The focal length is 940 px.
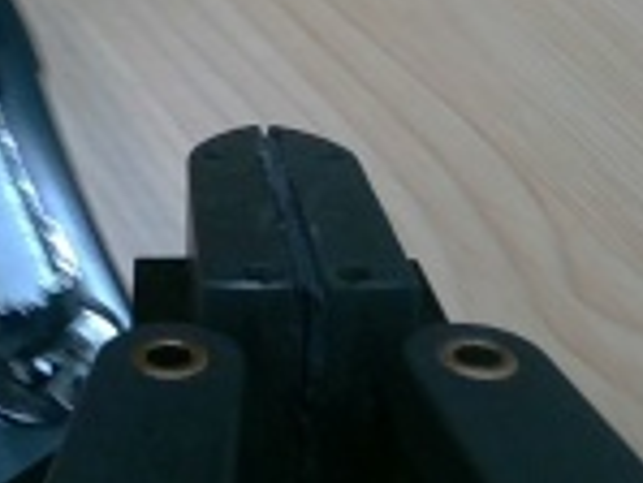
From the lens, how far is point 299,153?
10.4 centimetres

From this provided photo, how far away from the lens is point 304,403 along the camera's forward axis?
81 mm

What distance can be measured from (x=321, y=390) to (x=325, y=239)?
0.014 meters

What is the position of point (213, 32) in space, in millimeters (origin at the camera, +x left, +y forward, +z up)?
(29, 246, 56)

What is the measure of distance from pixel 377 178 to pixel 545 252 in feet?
0.134

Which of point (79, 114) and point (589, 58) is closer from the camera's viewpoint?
point (79, 114)

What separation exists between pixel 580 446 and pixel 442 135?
17.5cm

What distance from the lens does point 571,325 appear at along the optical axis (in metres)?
0.213

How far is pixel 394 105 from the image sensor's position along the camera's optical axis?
0.239m

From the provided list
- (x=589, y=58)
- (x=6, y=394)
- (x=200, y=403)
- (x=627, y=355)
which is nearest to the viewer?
(x=200, y=403)

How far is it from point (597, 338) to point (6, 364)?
123 millimetres

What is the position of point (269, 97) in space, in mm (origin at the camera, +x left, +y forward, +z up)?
(13, 237, 37)

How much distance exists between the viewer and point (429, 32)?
0.252 meters

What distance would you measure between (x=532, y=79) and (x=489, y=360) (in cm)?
18.3

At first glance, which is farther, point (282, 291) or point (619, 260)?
point (619, 260)

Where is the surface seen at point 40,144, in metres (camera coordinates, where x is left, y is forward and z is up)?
(0.061, 0.199, 0.021)

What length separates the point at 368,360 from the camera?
0.080 m

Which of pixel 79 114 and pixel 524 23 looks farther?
pixel 524 23

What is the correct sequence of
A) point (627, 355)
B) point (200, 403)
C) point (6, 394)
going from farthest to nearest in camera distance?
point (627, 355) → point (6, 394) → point (200, 403)

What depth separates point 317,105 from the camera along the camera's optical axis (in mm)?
237

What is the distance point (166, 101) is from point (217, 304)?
0.163 m

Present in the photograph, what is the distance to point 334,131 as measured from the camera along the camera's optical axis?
0.765ft

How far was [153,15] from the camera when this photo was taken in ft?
0.810
